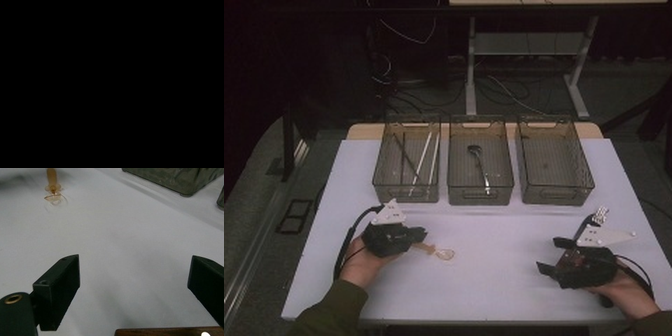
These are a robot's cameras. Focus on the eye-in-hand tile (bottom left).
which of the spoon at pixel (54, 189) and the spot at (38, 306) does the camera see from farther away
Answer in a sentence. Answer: Comparing the spot at (38, 306) and the spoon at pixel (54, 189), the more distant object is the spoon at pixel (54, 189).
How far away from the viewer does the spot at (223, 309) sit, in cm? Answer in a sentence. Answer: In this image, the depth of the spot at (223, 309) is roughly 6.7cm.
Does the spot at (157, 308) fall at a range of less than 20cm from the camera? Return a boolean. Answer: true
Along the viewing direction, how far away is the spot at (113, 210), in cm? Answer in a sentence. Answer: Looking through the camera, the spot at (113, 210) is about 21.3cm away.
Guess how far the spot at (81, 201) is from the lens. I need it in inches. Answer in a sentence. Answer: The spot at (81, 201) has a depth from the camera of 9.5in.
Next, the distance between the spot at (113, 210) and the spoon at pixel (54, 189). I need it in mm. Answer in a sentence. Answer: Measured in 3D, the distance from the spot at (113, 210) to the spoon at pixel (54, 189) is 128mm.
